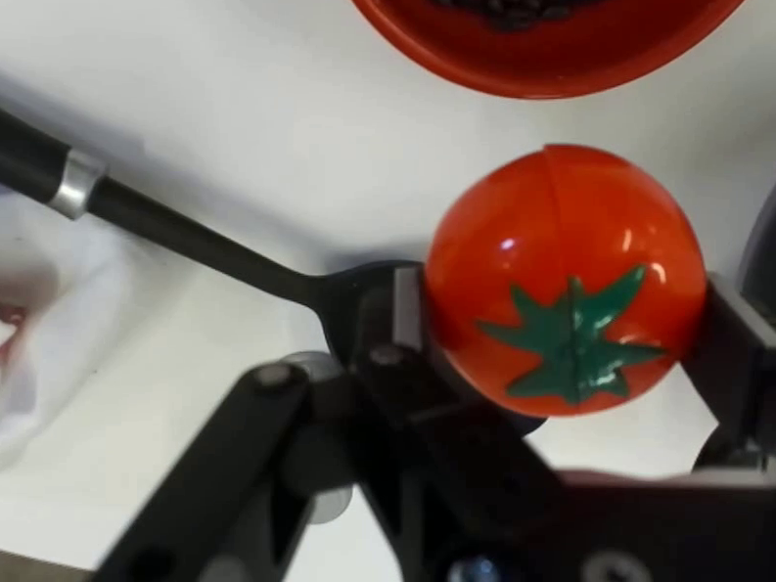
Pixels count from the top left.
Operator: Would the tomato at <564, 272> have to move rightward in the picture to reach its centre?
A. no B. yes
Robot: A. no
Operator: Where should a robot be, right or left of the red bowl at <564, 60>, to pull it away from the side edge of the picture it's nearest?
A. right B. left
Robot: B. left
